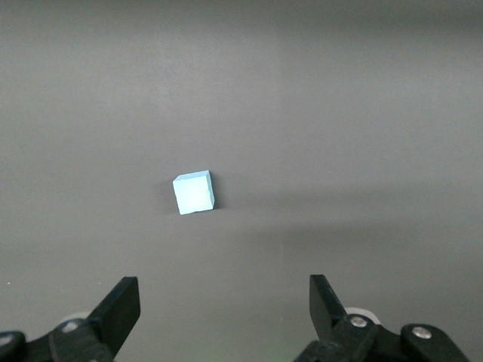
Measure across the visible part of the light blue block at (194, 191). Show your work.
True size ≈ 6.3 cm
Opposite edges: (175, 195), (211, 189)
Size in pixels = sqrt((211 - 175)^2 + (195 - 189)^2) = 36 px
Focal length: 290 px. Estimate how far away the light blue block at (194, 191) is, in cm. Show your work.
Depth = focal length * true size / size in pixels = 290 * 6.3 / 36 = 50.8 cm
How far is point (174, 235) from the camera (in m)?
0.588
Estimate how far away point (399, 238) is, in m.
0.591
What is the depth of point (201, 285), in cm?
60.9
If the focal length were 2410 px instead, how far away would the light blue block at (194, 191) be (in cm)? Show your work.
Depth = focal length * true size / size in pixels = 2410 * 6.3 / 36 = 421.8 cm
